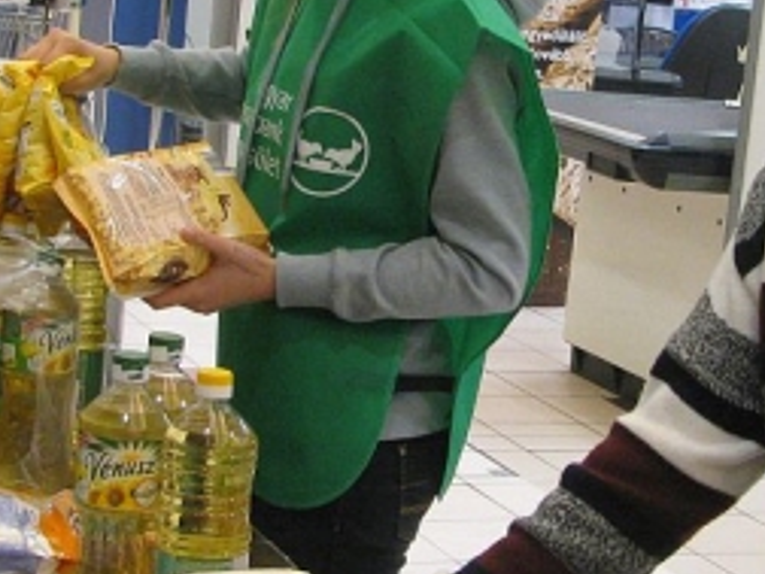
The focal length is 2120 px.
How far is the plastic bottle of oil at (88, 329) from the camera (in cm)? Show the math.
Edges: (69, 232), (98, 395)
Actual span: about 20.4 cm
Span in pixels = sqrt((98 - 69)^2 + (395 - 232)^2) = 166 px
Depth = focal length * actual span / span in pixels = 2120 * 20.4 / 166 = 260.5 cm
